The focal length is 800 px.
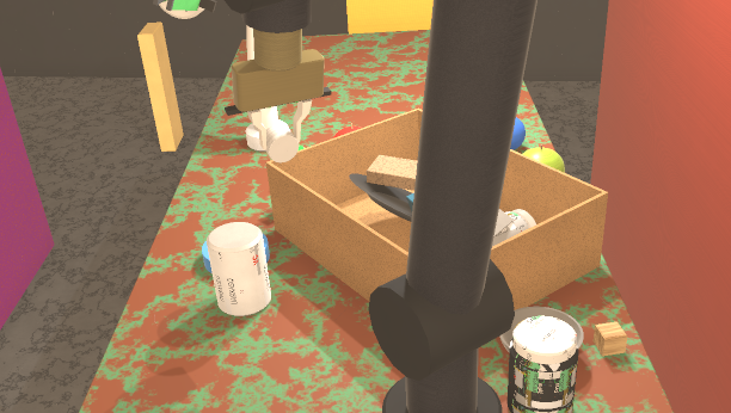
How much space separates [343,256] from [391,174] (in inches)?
6.16

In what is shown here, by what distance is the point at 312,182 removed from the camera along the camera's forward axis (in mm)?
1274

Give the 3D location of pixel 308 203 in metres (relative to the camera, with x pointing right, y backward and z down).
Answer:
(-0.081, -1.139, -0.004)

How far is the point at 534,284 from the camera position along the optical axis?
1.051 metres

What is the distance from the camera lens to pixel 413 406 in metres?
0.833

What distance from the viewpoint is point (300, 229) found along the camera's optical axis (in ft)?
3.913

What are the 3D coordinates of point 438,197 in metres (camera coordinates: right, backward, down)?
(0.062, -0.671, -0.007)

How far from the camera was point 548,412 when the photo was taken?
33.57 inches

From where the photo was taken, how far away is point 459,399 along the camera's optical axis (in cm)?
81.1

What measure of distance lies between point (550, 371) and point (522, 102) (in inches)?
36.69

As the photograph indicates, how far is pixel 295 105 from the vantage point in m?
1.714

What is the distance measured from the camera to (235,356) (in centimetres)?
100.5

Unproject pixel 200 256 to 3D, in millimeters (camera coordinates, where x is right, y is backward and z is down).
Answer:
(-253, -1215, 76)

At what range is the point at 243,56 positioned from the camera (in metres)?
2.014
